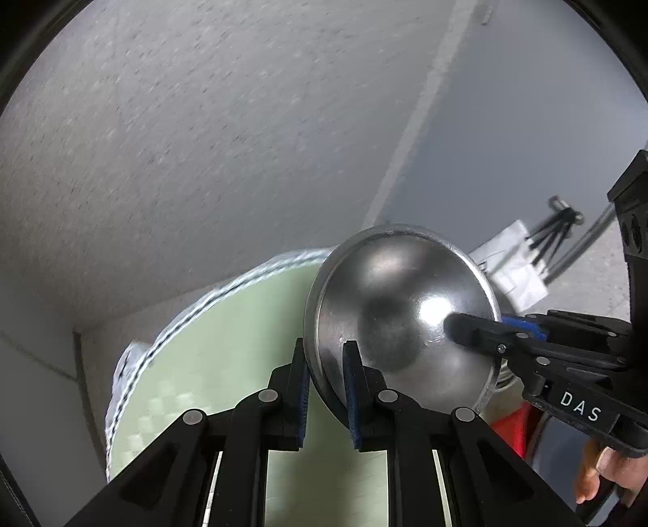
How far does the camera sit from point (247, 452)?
50 millimetres

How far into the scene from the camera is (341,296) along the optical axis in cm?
14.5

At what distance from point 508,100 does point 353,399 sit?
106.1 centimetres

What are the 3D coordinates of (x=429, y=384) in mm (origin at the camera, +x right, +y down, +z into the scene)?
(68, 72, 148)

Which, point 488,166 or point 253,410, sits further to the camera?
point 488,166

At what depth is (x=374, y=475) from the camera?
0.640 ft

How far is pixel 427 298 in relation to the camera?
6.56 inches

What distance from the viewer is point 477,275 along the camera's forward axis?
0.540 feet

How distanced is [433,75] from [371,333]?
1139 mm

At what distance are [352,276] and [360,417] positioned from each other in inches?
3.57

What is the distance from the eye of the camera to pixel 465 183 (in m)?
0.892

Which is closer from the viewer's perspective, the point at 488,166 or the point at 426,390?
the point at 426,390

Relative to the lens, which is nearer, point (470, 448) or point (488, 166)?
point (470, 448)

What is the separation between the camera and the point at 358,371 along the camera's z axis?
9.5 centimetres

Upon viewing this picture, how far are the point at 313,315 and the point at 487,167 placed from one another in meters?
1.011

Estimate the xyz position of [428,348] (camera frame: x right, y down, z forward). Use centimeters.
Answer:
(6.9, 4.9, 15.9)

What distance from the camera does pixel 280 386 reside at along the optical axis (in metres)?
0.086

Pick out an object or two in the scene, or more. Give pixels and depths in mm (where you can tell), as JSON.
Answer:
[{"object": "small black tripod", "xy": [554, 227]}, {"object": "steel bowl", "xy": [400, 320], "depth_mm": 162}, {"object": "round green mat", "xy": [226, 345]}, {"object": "red packet", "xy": [523, 430]}]
